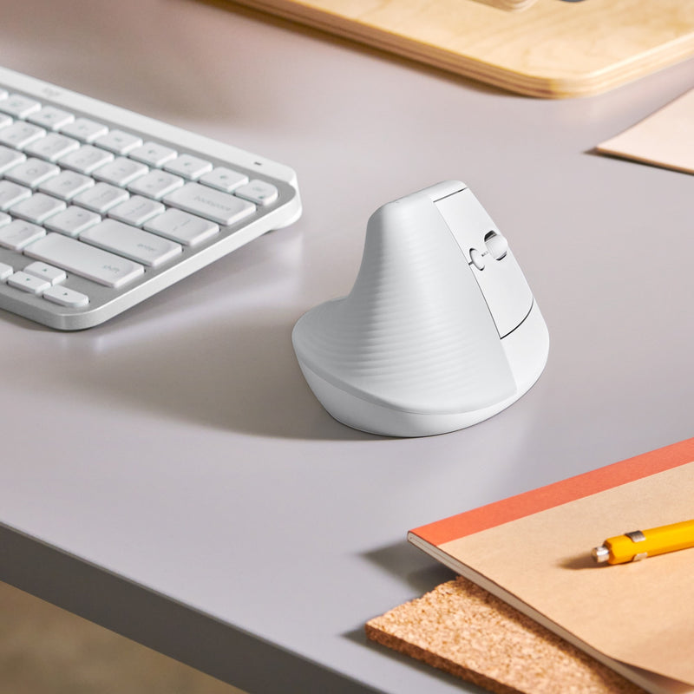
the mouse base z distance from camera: 57.4cm
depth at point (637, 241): 70.2cm
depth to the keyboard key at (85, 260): 65.1cm
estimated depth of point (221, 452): 57.8cm
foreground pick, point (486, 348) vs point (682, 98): point (486, 348)
